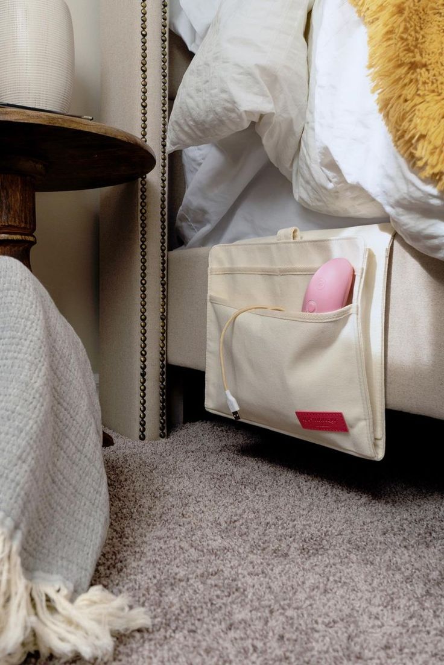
Let's figure out how wide the canvas bedside caddy is.
Approximately 0.275 m
Does the pink vibrator fit in 0.03 m of space side to side? Return a boolean.
False
How far is the pink vibrator near (329, 286) to the red leather label near (322, 420)?
Approximately 0.197 m
So how far away from us is the white charging cable in this picture?
Approximately 1.311 m
How big is the red leather label along its longest side?
Approximately 0.072 m
Let me check the distance from the white charging cable near (228, 323) to the canvas bedside caddy near (299, 343).
Approximately 0.164 m
